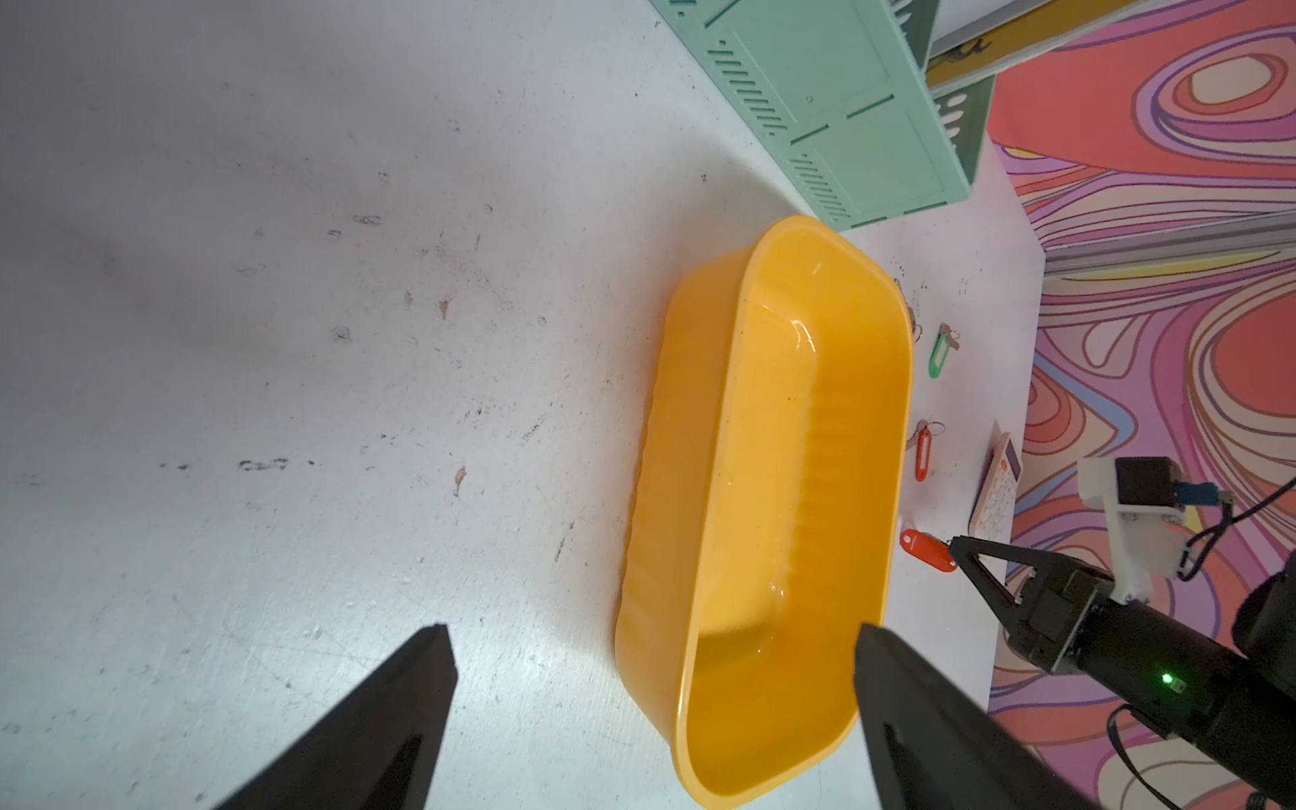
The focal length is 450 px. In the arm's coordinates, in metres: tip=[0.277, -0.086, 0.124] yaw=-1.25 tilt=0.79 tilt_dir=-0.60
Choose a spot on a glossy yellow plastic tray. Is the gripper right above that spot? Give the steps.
Glossy yellow plastic tray: at (767, 496)
Spot straight below the gripper: (476, 526)
Gap right in the image ≈ 0.187 m
Gap up in the image ≈ -0.016 m (as if seen from straight overhead; perspective puts the point's pixel above the landing spot)
Image right, in the arm's axes = (cos(yaw), sin(yaw)) = (cos(-1.25), sin(-1.25)) = (0.315, -0.949)
Image up, in the arm's axes = (-sin(yaw), cos(yaw)) = (0.949, 0.315)
Move = gap right × image right + gap up × image up = 0.187 × (0.315, -0.949) + (-0.016) × (0.949, 0.315) = (0.044, -0.183) m
Target = tip + move = (0.277, -0.086) + (0.044, -0.183) = (0.321, -0.269) m
Distance to move = √(0.044² + (-0.183)²) = 0.188 m
Lined up (within 0.02 m)? 0.188 ≥ 0.02, so no
